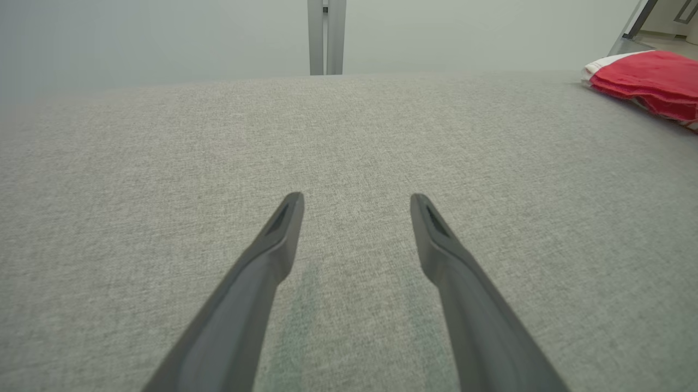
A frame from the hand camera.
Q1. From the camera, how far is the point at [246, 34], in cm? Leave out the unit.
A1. 54.4

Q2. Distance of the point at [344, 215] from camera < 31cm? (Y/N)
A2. Y

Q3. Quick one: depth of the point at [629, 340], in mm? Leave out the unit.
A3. 116

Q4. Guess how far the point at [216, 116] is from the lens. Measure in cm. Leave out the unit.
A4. 22.7

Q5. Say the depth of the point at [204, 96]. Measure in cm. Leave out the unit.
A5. 26.2

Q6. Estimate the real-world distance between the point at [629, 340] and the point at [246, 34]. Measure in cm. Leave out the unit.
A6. 67.3

